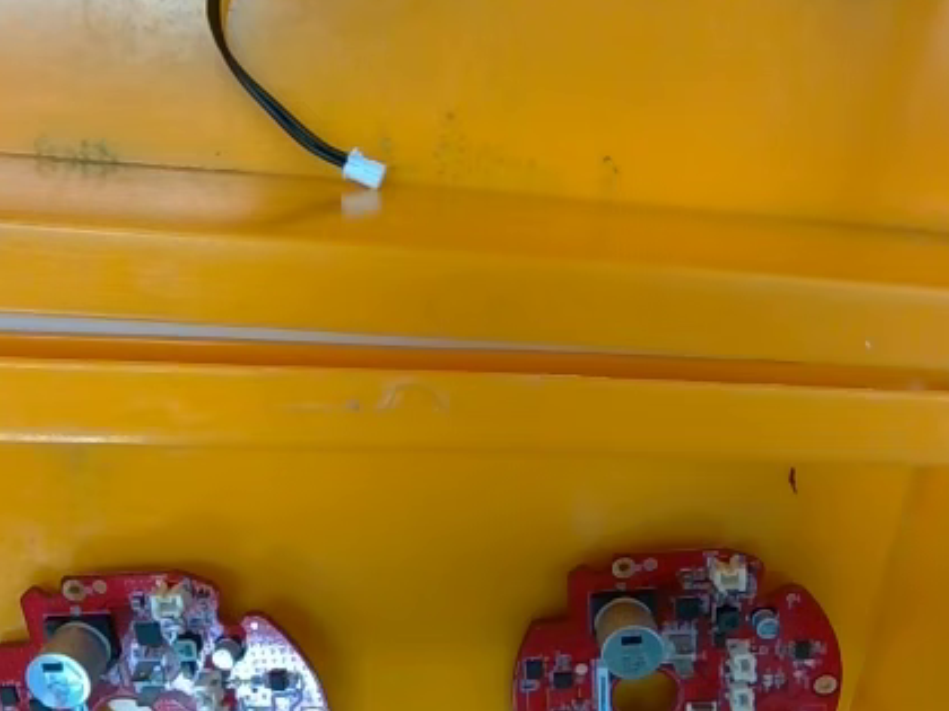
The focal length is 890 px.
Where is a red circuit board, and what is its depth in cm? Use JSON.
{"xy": [787, 660], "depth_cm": 24.3}
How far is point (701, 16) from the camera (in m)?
0.196
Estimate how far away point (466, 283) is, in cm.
14.6
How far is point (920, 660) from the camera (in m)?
0.245
